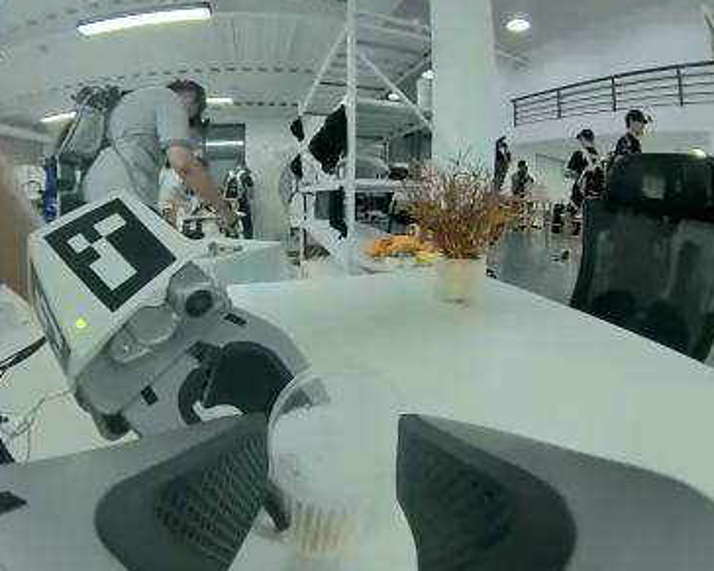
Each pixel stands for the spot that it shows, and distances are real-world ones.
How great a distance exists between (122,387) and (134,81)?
5703mm

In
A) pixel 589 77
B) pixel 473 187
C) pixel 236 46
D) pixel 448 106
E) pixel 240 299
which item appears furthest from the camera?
pixel 589 77

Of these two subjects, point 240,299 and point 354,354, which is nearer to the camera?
point 354,354

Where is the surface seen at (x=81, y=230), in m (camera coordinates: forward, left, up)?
(0.120, 0.145, 0.028)

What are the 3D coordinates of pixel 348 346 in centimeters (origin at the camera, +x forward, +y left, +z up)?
(40.0, 1.2, -8.2)

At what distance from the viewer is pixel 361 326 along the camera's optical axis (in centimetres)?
45.6

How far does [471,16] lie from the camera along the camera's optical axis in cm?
115.1

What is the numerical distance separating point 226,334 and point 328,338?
250mm

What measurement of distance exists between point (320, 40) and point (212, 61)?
5.262ft

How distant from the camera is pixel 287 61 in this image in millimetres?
3506

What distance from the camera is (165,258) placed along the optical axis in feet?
0.481

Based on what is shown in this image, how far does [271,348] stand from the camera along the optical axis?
0.625 ft

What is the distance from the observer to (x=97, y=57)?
2.470 m

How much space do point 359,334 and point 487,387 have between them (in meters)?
0.189

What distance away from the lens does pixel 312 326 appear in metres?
0.451

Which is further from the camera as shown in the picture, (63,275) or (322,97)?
(322,97)

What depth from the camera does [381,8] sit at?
2.067 metres
